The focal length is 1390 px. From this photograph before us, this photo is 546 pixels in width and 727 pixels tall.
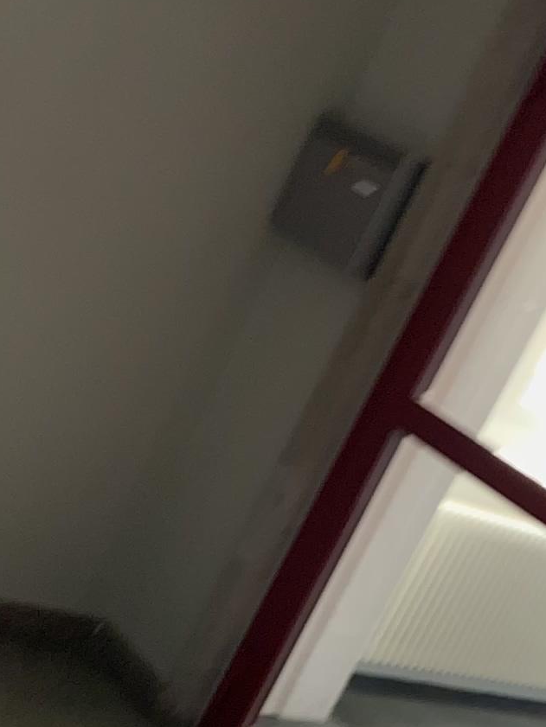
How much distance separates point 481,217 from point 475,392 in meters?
0.84

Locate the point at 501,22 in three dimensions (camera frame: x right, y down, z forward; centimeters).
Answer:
(54, -80, 340)

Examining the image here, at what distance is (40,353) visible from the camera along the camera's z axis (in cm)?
354

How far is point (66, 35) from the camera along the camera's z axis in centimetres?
325

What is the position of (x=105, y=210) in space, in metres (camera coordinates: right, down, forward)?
(-0.41, -0.37, 3.49)

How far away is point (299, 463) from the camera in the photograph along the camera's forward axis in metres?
3.57

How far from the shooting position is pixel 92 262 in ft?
11.6

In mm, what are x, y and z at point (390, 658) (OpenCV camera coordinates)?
(393, 981, 4554)

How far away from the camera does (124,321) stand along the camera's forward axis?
12.0ft

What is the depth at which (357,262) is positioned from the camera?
3.59 metres

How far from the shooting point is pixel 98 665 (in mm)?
3818

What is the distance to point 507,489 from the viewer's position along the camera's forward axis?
9.71ft

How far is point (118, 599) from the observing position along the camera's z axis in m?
3.95

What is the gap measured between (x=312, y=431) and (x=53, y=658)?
954 mm
